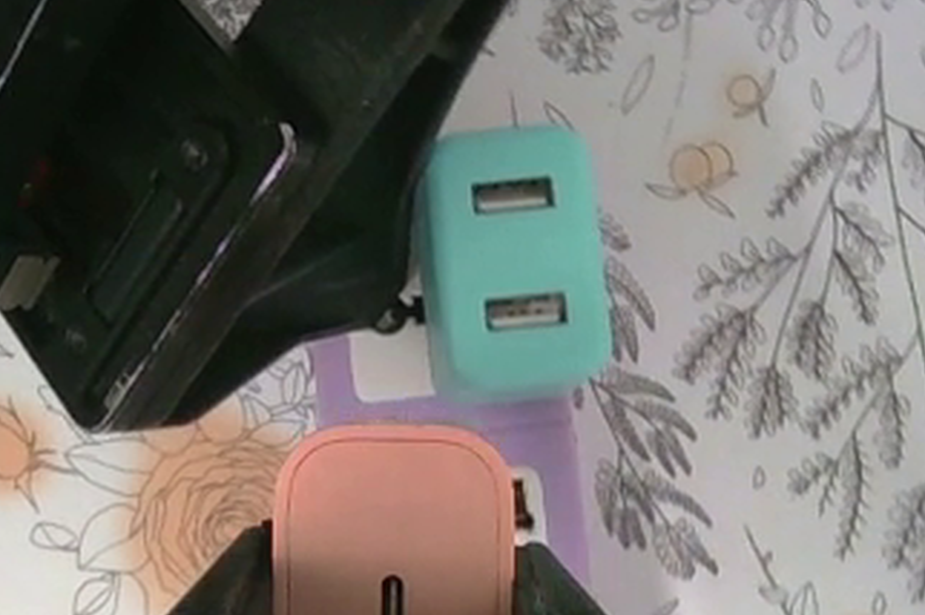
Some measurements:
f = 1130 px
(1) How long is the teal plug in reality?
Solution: about 4.1 cm
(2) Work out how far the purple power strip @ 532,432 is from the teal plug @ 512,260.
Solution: about 4.3 cm
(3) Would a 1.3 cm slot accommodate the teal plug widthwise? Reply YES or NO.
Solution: NO
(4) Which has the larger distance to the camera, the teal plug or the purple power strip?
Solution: the purple power strip
